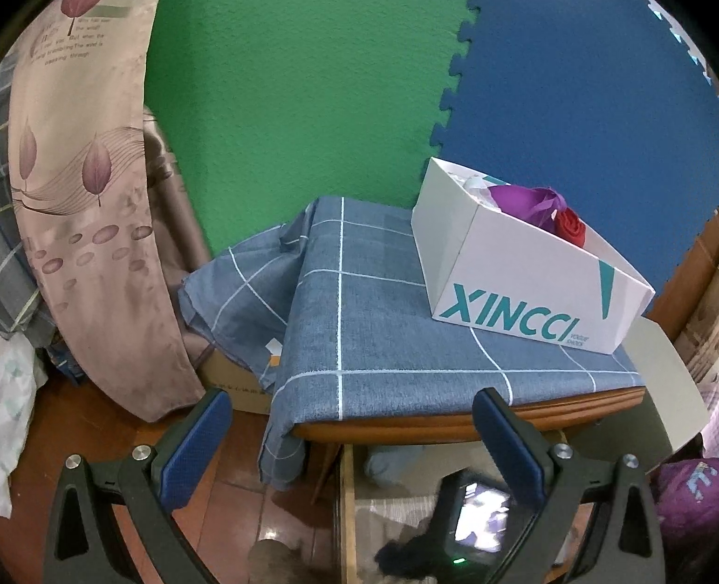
the surface at (122, 349) camera range: 15.4 inches
the surface at (243, 259) camera range: 18.6 inches
the surface at (492, 289) camera range: 9.2 inches
the surface at (188, 342) camera range: 18.2 inches
the surface at (389, 250) camera range: 13.7 inches
the surface at (156, 315) camera range: 16.7 inches
